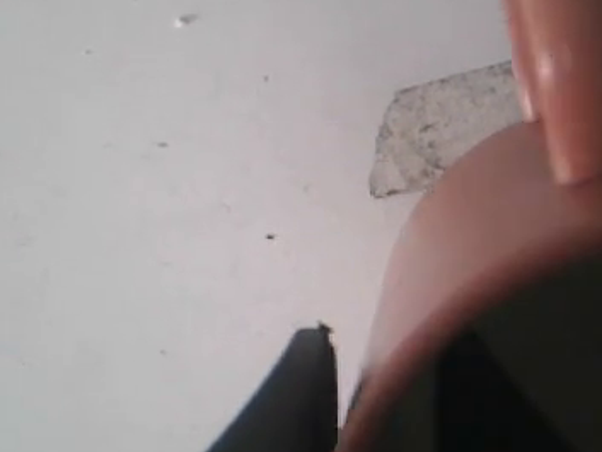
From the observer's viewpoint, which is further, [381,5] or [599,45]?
[381,5]

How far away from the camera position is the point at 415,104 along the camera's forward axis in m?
0.160

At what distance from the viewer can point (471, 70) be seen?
15.6cm

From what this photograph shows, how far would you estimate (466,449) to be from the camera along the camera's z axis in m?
0.090

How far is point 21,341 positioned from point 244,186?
0.060 metres

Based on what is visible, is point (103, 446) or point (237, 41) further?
point (103, 446)

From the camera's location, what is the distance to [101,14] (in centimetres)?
16.9

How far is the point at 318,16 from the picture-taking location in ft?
0.528

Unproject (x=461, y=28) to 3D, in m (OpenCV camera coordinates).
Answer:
(0.030, -0.037, 0.155)

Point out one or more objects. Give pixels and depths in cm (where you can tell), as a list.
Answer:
- loop handle [580,34]: 7.8 cm
- pink mug [580,258]

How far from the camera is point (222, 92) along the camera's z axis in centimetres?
16.8

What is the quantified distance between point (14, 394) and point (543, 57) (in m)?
0.149

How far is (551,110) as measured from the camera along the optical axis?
79 millimetres

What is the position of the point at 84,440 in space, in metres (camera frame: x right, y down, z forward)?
(-0.046, 0.045, 0.189)

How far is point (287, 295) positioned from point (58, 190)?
2.05 inches

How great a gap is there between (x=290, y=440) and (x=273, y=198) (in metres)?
0.087

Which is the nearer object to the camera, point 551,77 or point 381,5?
point 551,77

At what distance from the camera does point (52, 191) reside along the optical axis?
0.179m
